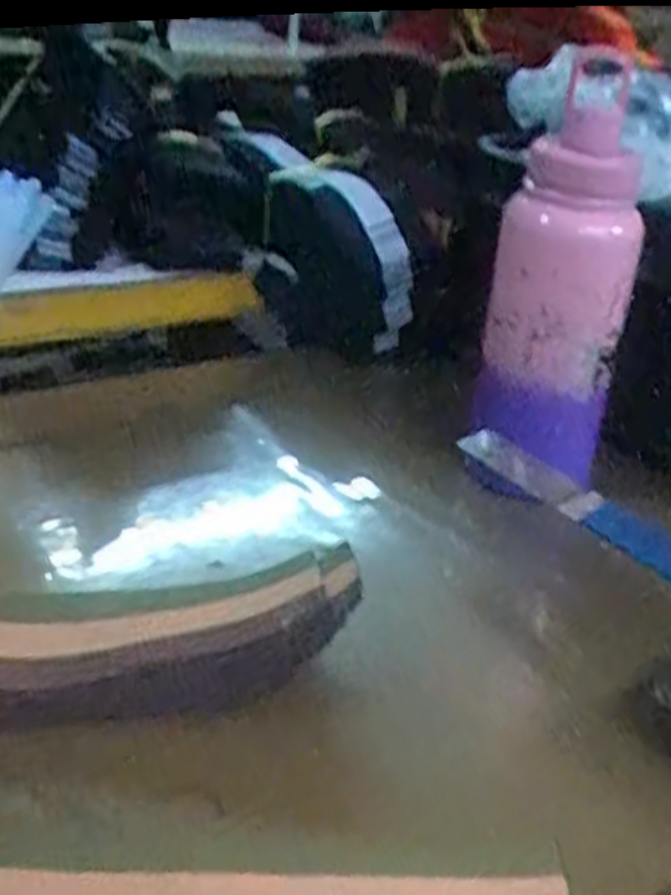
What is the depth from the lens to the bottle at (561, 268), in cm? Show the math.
Opposite edges: (615, 50), (522, 451)
Physical size parallel to the image plane: about 26.4 cm
Apparent size = sqrt((615 - 522)^2 + (451 - 50)^2) = 412 px
Focal length: about 1030 px
Distance from the camera = focal length * physical size / apparent size = 1030 * 26.4 / 412 = 66.0 cm
